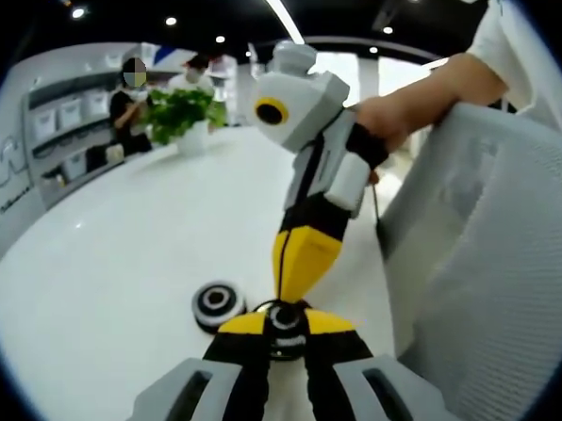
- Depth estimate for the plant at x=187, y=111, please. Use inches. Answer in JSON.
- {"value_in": 24.1}
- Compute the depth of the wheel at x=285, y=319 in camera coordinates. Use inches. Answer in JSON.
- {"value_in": 4.6}
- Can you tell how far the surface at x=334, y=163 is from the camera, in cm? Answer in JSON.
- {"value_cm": 11.4}
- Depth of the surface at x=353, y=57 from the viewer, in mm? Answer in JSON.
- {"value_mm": 3622}
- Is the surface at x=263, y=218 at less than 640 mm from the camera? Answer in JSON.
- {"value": true}
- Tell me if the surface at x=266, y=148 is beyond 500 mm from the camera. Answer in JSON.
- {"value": true}
